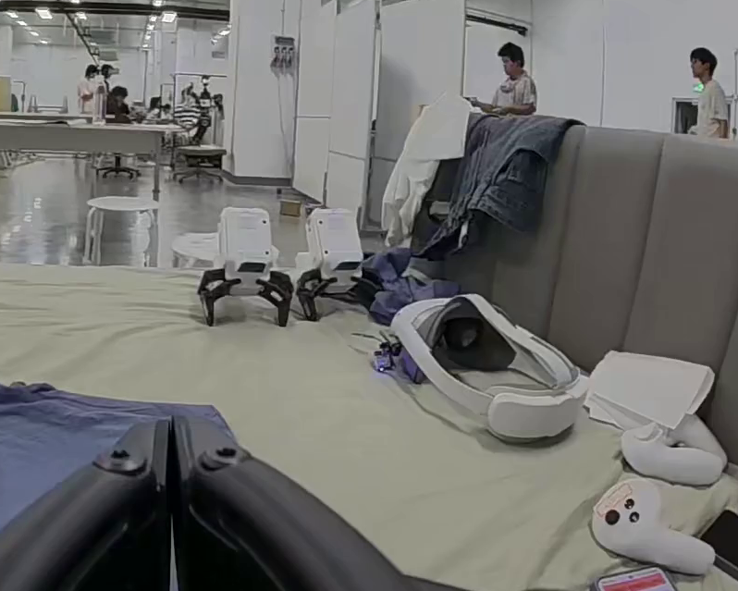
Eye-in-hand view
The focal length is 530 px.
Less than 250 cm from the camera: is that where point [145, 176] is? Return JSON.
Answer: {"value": false}
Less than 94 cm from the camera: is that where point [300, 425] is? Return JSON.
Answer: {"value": true}
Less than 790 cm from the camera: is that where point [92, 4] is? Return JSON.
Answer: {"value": true}
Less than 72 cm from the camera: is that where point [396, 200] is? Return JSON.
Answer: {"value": false}
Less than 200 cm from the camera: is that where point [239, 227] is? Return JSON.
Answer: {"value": true}
